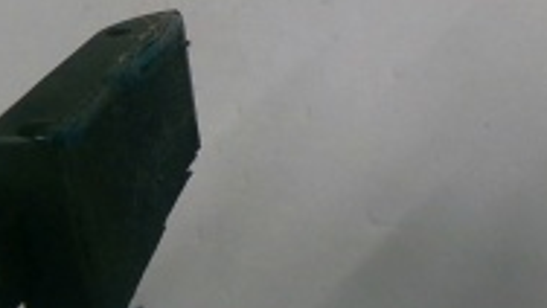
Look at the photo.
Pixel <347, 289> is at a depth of 5 in.
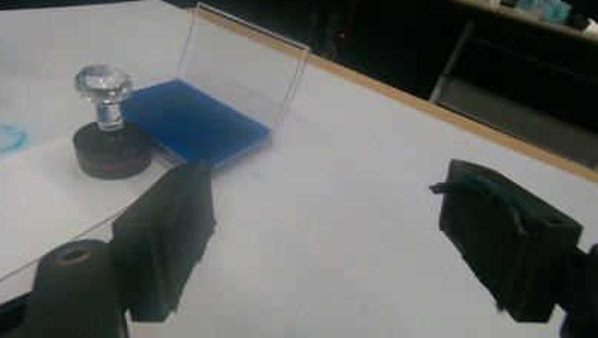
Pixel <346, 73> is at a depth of 22 in.
